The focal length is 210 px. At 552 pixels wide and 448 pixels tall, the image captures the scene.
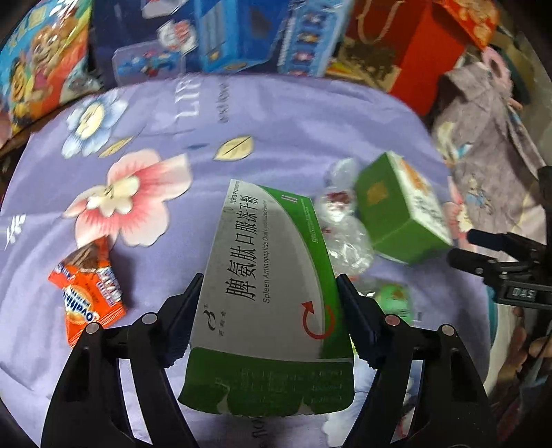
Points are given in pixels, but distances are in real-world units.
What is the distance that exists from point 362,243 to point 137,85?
1.284ft

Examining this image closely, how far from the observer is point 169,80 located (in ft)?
0.813

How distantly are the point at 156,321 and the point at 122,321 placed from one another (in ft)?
0.386

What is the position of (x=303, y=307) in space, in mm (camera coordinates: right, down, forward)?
(15, 38, 90)

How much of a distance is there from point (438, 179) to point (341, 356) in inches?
14.56

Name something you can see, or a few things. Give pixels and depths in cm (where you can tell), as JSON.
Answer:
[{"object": "red box", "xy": [424, 52]}, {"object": "purple flowered cloth", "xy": [276, 131], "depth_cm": 27.1}, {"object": "orange snack packet", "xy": [88, 296]}, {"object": "white-and-green medicine box", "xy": [262, 262], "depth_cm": 10.3}]

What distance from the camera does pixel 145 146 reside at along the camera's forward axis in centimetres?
23.4

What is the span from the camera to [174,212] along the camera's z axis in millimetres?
199

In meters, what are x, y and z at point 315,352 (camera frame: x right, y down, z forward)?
(0.019, 0.052, 0.074)

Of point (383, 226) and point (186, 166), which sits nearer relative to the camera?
point (383, 226)

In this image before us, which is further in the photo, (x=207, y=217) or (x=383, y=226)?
(x=207, y=217)

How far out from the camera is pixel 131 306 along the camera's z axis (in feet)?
0.479

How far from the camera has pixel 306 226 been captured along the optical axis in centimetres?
13.1

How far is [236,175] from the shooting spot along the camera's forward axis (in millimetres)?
225

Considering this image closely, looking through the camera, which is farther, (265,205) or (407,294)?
(407,294)

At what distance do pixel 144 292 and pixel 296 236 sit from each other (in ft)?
0.460

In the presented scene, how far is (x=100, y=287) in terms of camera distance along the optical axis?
0.389 ft

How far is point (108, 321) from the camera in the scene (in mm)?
120
